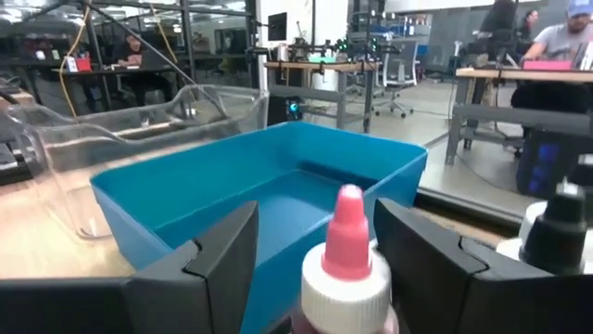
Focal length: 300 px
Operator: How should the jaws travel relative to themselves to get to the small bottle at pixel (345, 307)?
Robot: 0.4 cm to the right, 1.2 cm down and 3.0 cm back.
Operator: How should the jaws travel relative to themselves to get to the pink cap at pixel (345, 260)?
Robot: 0.4 cm to the right, 0.2 cm down and 2.2 cm back.
